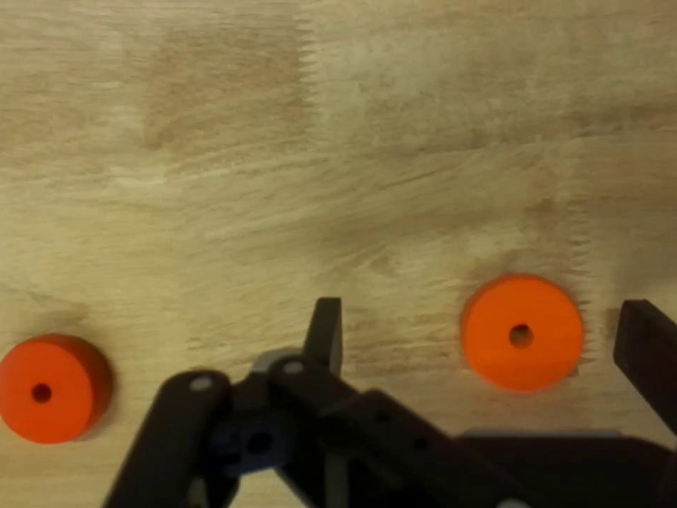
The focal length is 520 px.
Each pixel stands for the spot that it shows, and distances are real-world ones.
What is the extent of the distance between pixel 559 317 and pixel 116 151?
6.06 inches

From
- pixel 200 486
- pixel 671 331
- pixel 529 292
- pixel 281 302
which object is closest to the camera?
pixel 200 486

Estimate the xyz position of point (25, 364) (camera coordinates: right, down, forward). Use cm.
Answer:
(-10.3, 3.7, 18.1)

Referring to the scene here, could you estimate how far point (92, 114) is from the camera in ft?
0.591

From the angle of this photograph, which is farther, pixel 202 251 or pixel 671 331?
pixel 202 251

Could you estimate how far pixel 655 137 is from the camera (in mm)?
153

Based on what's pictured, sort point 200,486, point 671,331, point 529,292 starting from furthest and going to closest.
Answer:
point 529,292
point 671,331
point 200,486

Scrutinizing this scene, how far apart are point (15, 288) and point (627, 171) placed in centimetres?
20.9

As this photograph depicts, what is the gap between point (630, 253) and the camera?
6.19 inches

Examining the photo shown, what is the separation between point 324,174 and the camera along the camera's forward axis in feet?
0.558

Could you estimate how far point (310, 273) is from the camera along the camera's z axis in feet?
0.570

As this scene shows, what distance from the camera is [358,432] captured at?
87 millimetres

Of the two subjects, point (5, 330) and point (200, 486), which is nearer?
point (200, 486)

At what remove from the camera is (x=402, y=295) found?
170mm

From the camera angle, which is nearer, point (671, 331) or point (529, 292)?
point (671, 331)

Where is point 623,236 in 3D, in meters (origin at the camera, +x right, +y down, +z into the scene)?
(0.090, -0.006, 0.157)

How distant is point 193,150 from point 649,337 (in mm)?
150

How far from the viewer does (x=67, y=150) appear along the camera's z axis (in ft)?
0.600

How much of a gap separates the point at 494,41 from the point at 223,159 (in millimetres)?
95

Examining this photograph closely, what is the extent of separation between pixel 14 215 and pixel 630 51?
20.9 cm

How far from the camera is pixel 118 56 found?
0.581 feet

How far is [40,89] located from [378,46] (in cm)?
11.4

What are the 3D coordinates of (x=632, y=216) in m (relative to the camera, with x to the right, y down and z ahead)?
(0.093, -0.012, 0.156)
